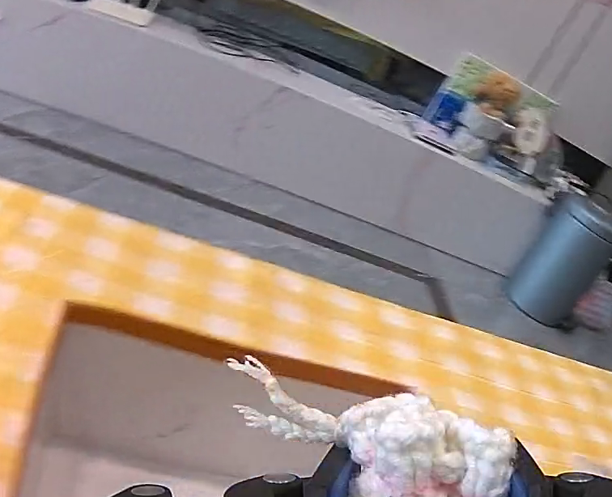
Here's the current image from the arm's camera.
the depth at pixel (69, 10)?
5.0 ft or so.
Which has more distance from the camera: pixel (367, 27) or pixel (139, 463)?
That's pixel (367, 27).
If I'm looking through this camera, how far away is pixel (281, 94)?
Looks like 5.6 ft.
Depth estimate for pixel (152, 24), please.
Roughly 5.4 ft from the viewpoint.
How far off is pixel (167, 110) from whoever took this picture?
I'd estimate 5.6 ft.
